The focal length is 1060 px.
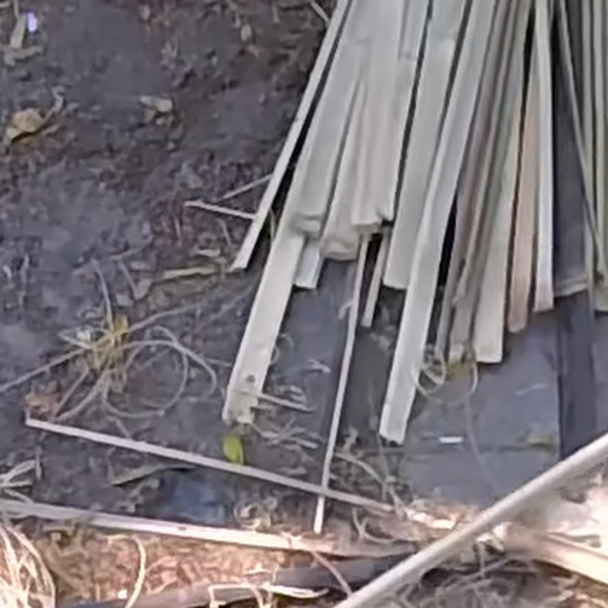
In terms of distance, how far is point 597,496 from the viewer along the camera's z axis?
102.1cm

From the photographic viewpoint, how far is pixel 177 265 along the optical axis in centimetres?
115.8

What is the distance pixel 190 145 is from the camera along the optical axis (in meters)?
1.249

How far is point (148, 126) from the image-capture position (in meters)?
1.245

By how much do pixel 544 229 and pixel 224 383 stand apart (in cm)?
37.1

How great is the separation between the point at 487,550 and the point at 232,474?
0.245 m

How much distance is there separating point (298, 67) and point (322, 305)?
35.0 centimetres

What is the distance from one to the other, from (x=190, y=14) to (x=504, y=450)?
684 mm

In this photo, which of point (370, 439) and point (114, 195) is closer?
point (370, 439)

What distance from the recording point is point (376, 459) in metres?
1.022

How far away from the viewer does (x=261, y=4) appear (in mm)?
1354

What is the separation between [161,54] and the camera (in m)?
1.319

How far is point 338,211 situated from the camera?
1151 mm

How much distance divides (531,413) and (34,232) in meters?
0.572

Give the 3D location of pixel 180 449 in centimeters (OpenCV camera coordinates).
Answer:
(-12.3, 14.3, 102.9)

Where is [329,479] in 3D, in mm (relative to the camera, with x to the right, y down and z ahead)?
(24, 168, 1007)

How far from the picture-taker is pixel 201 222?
1.185 metres

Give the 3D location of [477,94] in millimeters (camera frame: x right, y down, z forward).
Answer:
(193, -233, 1216)

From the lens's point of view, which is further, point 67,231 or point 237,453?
point 67,231

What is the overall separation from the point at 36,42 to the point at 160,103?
186mm

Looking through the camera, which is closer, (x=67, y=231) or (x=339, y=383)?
(x=339, y=383)
